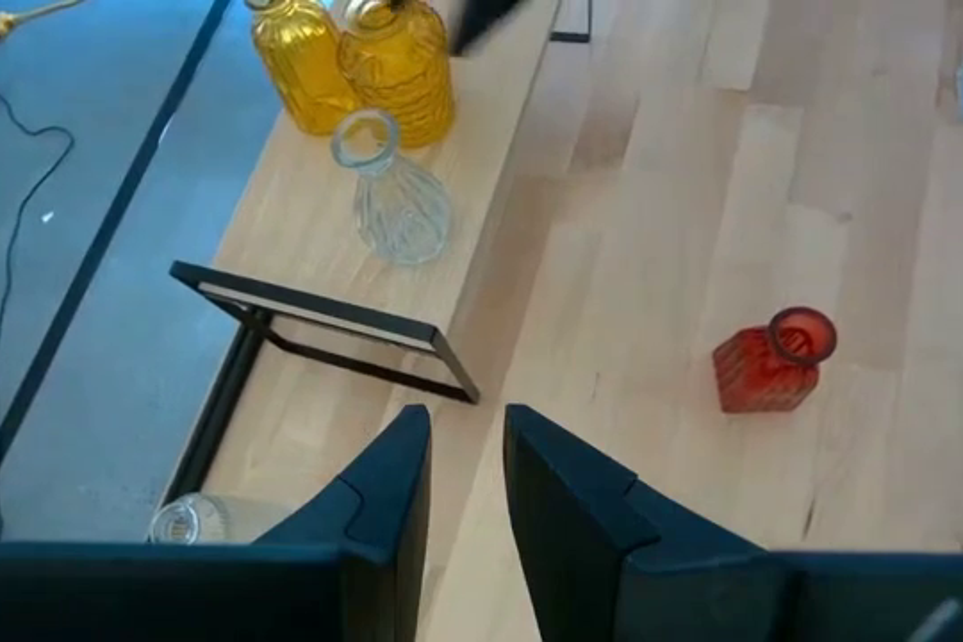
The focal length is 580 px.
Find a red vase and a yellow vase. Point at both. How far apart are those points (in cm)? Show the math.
Red vase: pixel (767, 359), depth ≈ 38.1 cm
Yellow vase: pixel (295, 32), depth ≈ 37.7 cm
Gap across the image ≈ 38.0 cm
Depth gap = 38.1 - 37.7 = 0.4 cm
Total distance = sqrt(gap across the image^2 + depth gap^2) = sqrt(38.0^2 + 0.4^2) = 38.0 cm
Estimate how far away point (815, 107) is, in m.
0.512
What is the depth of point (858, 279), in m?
0.455
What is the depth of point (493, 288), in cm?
53.2
